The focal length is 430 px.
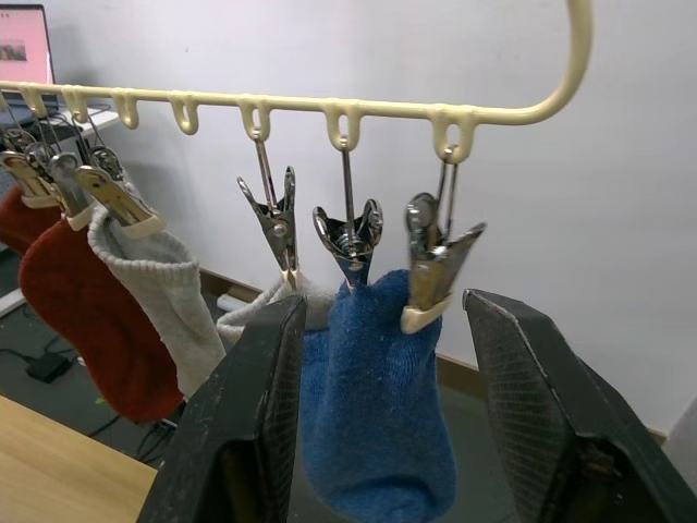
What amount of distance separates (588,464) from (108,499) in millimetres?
334

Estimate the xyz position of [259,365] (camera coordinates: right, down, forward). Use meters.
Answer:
(-0.015, 0.018, 0.071)

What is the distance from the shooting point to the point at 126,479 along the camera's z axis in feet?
0.981

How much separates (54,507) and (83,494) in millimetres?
18

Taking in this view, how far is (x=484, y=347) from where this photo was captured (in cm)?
9.5

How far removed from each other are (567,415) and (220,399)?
2.09 inches

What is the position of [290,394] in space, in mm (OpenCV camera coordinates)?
(-11, 24, 77)

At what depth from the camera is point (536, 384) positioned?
0.069 metres

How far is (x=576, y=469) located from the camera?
2.46 inches

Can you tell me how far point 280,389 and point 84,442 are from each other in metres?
0.337

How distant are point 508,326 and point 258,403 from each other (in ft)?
0.160

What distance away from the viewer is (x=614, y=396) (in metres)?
0.067

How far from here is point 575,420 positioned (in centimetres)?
6.2

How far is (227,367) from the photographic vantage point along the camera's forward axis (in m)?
0.073

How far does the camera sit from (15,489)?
29.9cm

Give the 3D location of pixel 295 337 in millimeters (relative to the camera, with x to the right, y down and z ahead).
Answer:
(-11, 15, 85)

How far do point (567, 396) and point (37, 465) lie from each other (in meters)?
0.386

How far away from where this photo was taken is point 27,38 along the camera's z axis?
94.2 centimetres
